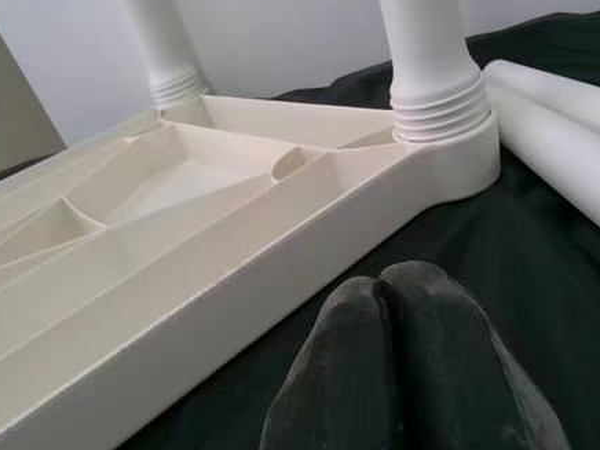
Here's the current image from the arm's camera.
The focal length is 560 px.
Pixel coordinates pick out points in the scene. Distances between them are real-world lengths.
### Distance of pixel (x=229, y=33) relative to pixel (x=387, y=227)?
341mm

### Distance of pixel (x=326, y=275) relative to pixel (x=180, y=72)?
347mm

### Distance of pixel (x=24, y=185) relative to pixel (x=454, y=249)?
358mm

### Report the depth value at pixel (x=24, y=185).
Estimated at 454mm.

